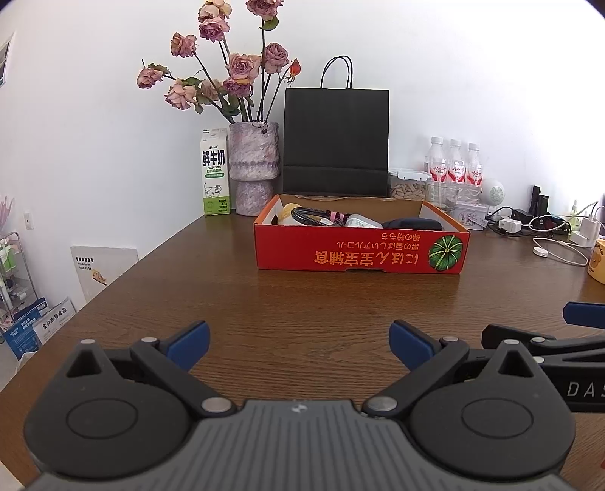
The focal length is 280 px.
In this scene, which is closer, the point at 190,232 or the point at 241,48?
the point at 190,232

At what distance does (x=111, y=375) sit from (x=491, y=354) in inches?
4.86

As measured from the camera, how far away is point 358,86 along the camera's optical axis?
0.664 meters

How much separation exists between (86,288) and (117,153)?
0.664 meters

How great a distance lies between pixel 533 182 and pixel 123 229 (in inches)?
57.58

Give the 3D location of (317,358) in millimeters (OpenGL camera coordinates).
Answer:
(15, -97, -247)

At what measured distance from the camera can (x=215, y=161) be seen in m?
0.683

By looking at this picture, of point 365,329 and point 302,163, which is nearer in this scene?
point 365,329

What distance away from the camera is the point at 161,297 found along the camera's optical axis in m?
0.340

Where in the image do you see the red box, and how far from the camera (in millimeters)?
(361, 249), 393 millimeters

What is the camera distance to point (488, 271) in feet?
1.332

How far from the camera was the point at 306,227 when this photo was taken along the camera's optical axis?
386 mm

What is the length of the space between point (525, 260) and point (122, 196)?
3.910 ft

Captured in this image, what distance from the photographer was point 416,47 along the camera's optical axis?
594 millimetres

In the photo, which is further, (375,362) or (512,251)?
(512,251)

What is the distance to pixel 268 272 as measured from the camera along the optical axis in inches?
16.39

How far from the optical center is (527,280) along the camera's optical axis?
1.219 ft

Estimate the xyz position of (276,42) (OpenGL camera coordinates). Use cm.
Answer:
(-6.6, 59.6, -63.2)
